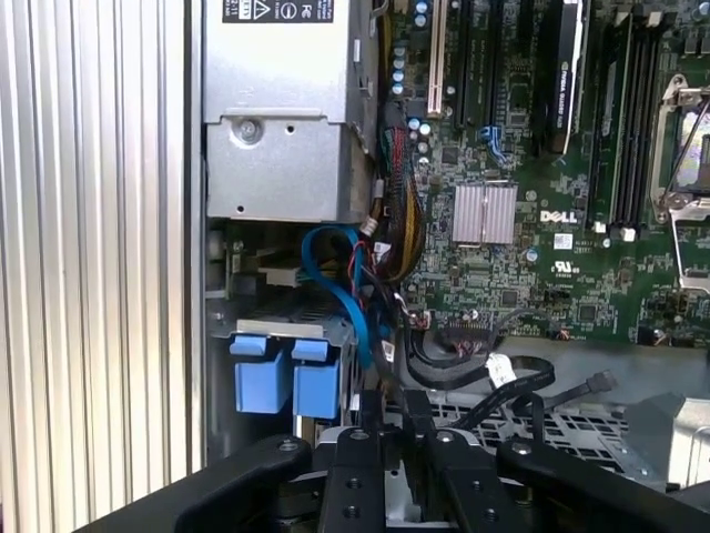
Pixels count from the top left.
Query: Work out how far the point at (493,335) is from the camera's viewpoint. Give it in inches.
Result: about 12.8 inches
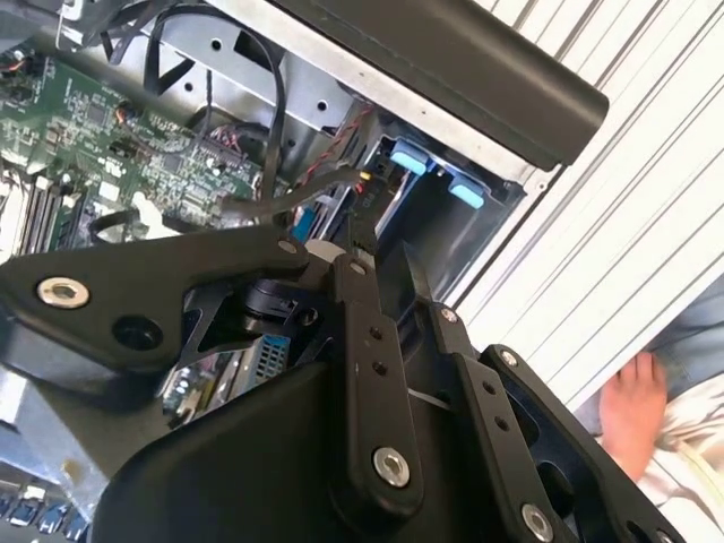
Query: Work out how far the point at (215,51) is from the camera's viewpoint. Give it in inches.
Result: about 9.0 inches
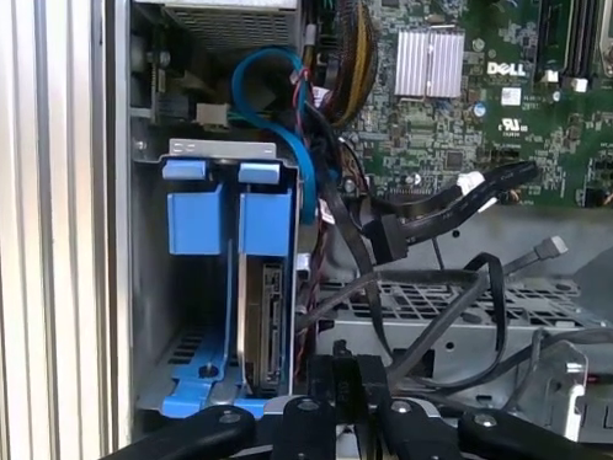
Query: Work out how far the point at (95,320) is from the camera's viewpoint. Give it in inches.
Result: about 14.8 inches
